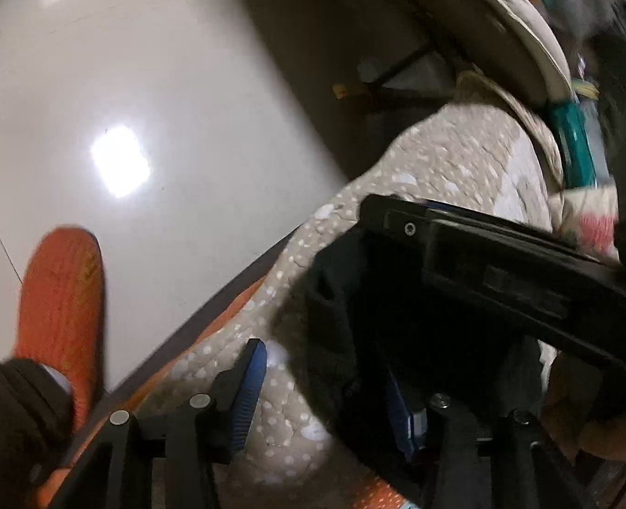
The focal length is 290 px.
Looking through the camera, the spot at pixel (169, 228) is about 38.0 cm away.
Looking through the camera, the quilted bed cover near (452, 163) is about 21.1 cm away.
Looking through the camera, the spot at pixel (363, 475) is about 10.2 cm away.
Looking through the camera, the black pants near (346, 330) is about 11.2 cm away.
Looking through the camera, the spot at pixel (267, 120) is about 47.7 cm away.
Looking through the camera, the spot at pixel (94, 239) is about 30.9 cm away.
